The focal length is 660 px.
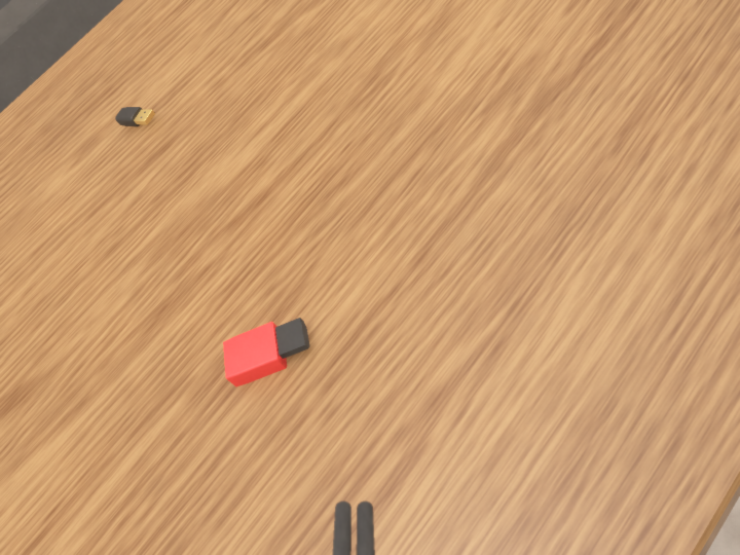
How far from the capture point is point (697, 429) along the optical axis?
9.89 inches

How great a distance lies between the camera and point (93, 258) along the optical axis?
0.442 metres

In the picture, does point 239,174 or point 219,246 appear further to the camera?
point 239,174

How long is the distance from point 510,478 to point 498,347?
0.059 meters

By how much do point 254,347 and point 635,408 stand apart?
0.180 m

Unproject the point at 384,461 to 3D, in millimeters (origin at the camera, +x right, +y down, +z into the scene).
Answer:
(6, 80, 289)

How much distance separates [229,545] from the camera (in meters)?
0.294

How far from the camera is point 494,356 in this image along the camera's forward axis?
0.978ft

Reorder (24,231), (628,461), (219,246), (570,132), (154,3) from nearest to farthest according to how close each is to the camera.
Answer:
(628,461) → (570,132) → (219,246) → (24,231) → (154,3)

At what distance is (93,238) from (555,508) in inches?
13.70

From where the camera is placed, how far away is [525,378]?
287 millimetres

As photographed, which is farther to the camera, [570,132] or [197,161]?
[197,161]

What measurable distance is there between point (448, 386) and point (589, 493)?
2.92 inches

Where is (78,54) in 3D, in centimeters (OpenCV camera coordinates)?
(-27.2, -20.7, 61.9)

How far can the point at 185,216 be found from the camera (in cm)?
43.2

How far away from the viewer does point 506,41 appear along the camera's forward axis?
1.353ft

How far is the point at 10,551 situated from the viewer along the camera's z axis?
13.19 inches
